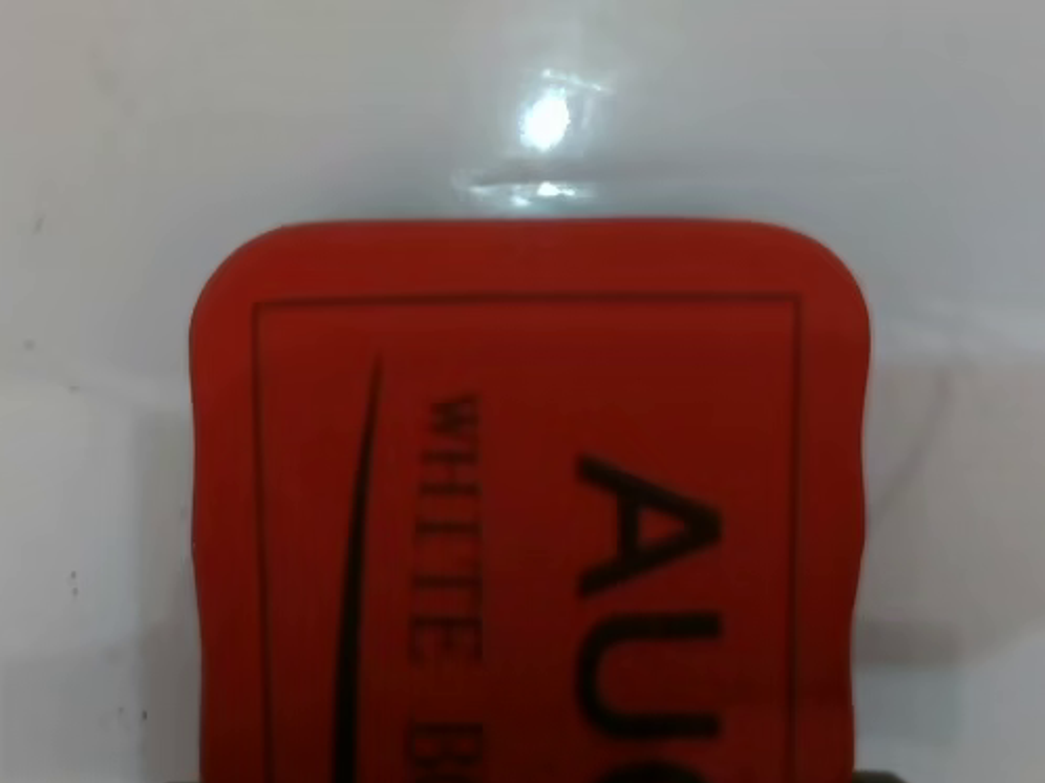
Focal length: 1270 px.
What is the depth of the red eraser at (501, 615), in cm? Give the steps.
Physical span ≈ 5.2 cm
Opposite edges: (200, 615), (850, 615)
Span in pixels = 850 − 200 = 650 px
Depth = focal length × physical span / span in pixels = 1270 × 5.2 / 650 = 10.2 cm
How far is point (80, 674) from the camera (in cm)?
13.0
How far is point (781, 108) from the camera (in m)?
0.121
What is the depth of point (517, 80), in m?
0.121
